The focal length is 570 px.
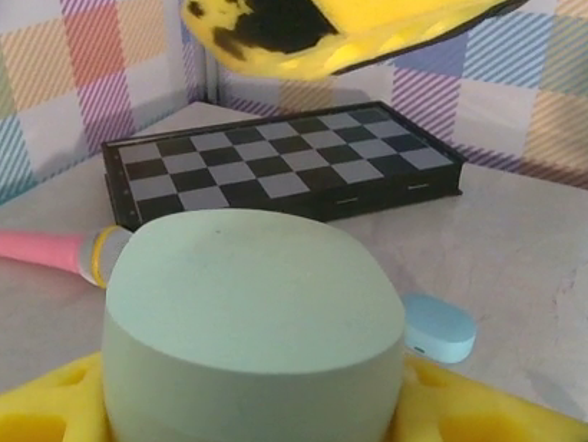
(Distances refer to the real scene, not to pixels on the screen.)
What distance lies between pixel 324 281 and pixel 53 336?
0.407m

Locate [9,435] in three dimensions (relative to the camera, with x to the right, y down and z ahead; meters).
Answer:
(-0.034, 0.026, 0.067)

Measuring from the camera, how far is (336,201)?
55.3 centimetres

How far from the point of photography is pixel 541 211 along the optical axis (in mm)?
593

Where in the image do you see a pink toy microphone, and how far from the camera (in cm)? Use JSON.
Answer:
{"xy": [40, 248], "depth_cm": 47.3}

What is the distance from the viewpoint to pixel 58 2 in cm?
60.5

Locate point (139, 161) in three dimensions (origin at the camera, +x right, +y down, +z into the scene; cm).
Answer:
(-16.3, -6.3, 58.2)

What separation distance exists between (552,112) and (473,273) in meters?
0.295

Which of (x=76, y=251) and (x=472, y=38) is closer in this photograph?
(x=76, y=251)

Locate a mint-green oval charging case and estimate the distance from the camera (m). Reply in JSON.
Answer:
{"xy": [255, 332], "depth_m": 0.062}

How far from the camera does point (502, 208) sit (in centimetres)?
59.7

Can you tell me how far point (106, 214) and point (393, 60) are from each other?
42.5 centimetres

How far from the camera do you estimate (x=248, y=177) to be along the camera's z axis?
555mm

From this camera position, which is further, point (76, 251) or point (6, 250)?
point (6, 250)

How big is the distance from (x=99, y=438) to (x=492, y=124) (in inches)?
28.80

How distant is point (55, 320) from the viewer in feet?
1.439

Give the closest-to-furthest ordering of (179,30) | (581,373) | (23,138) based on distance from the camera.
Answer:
(581,373), (23,138), (179,30)

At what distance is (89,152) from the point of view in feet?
2.337

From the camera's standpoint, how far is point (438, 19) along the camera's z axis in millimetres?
112
